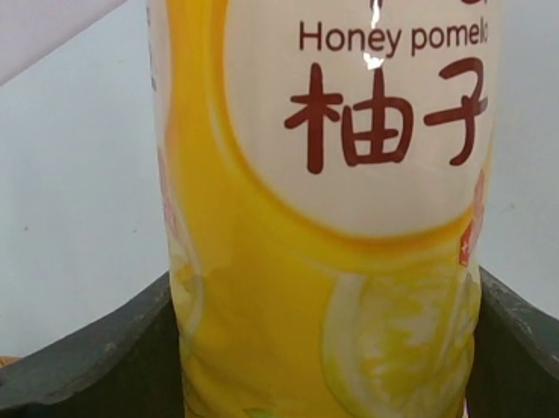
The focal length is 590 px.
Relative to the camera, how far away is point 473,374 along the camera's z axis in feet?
0.40

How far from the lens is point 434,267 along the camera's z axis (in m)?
0.09

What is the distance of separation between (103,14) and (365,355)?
678mm

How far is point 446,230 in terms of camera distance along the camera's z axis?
0.307ft

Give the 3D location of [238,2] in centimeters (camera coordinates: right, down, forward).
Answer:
(-0.5, -2.8, 7.9)

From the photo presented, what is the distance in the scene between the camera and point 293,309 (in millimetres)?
91

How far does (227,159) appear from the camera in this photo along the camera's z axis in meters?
0.09

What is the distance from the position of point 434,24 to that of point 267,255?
0.136ft

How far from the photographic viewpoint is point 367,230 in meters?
0.09

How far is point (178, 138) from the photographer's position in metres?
0.09

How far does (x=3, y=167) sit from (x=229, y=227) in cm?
66.4

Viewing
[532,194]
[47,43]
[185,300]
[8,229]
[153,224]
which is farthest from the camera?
[47,43]

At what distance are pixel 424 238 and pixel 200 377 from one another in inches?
1.83

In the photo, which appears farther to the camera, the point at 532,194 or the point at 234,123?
the point at 532,194

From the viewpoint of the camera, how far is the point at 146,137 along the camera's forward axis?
0.59 m

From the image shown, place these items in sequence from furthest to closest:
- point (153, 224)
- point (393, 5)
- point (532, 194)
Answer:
point (153, 224)
point (532, 194)
point (393, 5)

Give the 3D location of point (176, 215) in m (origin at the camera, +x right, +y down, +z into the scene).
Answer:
(-0.016, 0.001, 0.096)

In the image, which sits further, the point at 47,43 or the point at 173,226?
the point at 47,43

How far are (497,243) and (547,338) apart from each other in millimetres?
323

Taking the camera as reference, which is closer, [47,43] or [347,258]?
[347,258]

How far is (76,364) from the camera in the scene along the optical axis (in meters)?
0.09

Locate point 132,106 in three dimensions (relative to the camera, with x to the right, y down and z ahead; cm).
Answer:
(-14.7, -10.3, 61.4)

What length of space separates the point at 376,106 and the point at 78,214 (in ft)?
1.83
